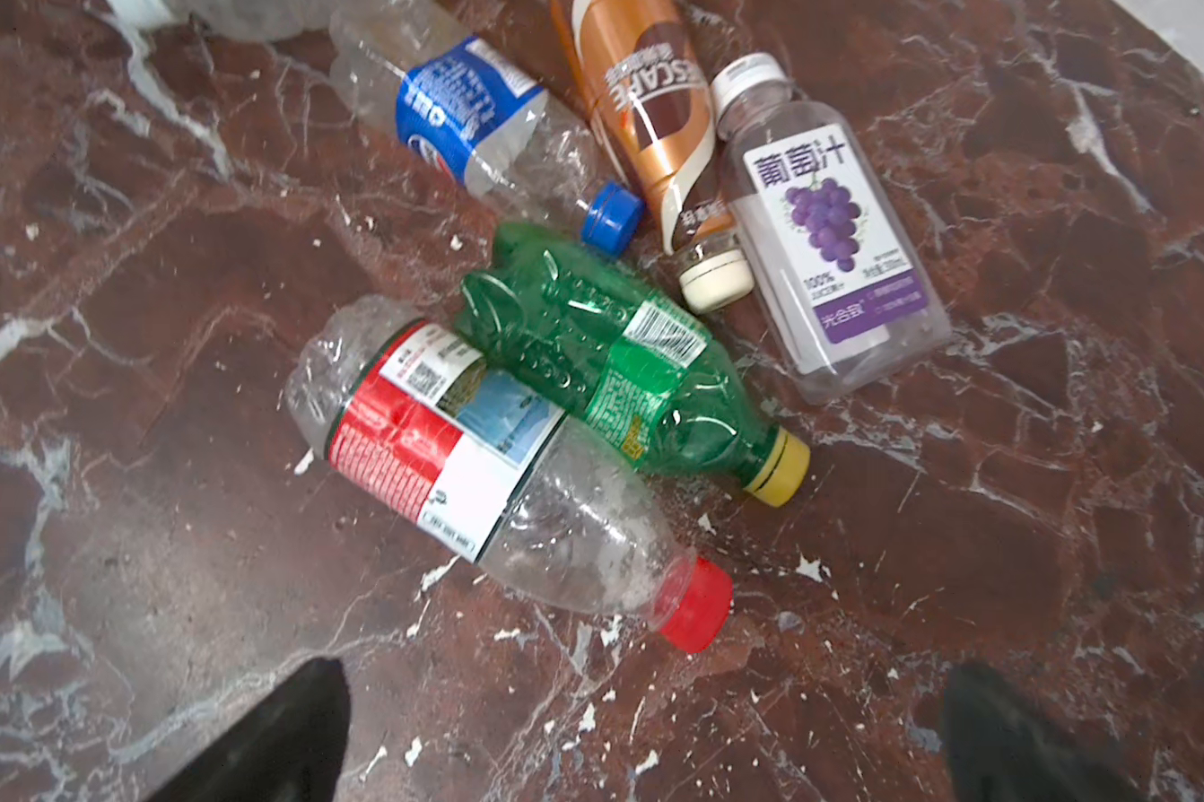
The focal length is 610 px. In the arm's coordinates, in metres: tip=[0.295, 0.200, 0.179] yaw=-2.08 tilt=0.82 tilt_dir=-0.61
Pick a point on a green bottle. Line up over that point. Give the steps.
Green bottle: at (565, 320)
Spot straight below the gripper: (591, 622)
Error right in the picture ≈ -0.014 m
Error up in the picture ≈ 0.107 m
Picture right, in the arm's axes = (cos(yaw), sin(yaw)) = (cos(-2.08), sin(-2.08)) = (-0.487, -0.873)
Picture up, in the arm's axes = (-sin(yaw), cos(yaw)) = (0.873, -0.487)
Move = error right × picture right + error up × picture up = -0.014 × (-0.487, -0.873) + 0.107 × (0.873, -0.487) = (0.100, -0.040) m
New position = tip + move = (0.295, 0.200) + (0.100, -0.040) = (0.395, 0.160) m
Distance to move = √(0.100² + (-0.040)²) = 0.108 m
Lined up before moving (within 0.02 m)? 0.108 ≥ 0.02, so no
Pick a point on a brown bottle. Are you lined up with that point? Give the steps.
Brown bottle: at (614, 10)
Spot straight below the gripper: (591, 622)
Error right in the picture ≈ 0.005 m
Error up in the picture ≈ 0.237 m
Picture right, in the arm's axes = (cos(yaw), sin(yaw)) = (cos(-2.08), sin(-2.08)) = (-0.487, -0.873)
Picture up, in the arm's axes = (-sin(yaw), cos(yaw)) = (0.873, -0.487)
Move = error right × picture right + error up × picture up = 0.005 × (-0.487, -0.873) + 0.237 × (0.873, -0.487) = (0.204, -0.120) m
New position = tip + move = (0.295, 0.200) + (0.204, -0.120) = (0.499, 0.080) m
Distance to move = √(0.204² + (-0.120)²) = 0.237 m
Lined up (within 0.02 m)? 0.237 ≥ 0.02, so no
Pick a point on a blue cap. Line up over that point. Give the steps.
Blue cap: at (614, 215)
Spot straight below the gripper: (591, 622)
Error right in the picture ≈ 0.007 m
Error up in the picture ≈ 0.158 m
Picture right, in the arm's axes = (cos(yaw), sin(yaw)) = (cos(-2.08), sin(-2.08)) = (-0.487, -0.873)
Picture up, in the arm's axes = (-sin(yaw), cos(yaw)) = (0.873, -0.487)
Move = error right × picture right + error up × picture up = 0.007 × (-0.487, -0.873) + 0.158 × (0.873, -0.487) = (0.135, -0.083) m
New position = tip + move = (0.295, 0.200) + (0.135, -0.083) = (0.430, 0.117) m
Distance to move = √(0.135² + (-0.083)²) = 0.158 m
Lined up before moving (within 0.02 m)? 0.158 ≥ 0.02, so no
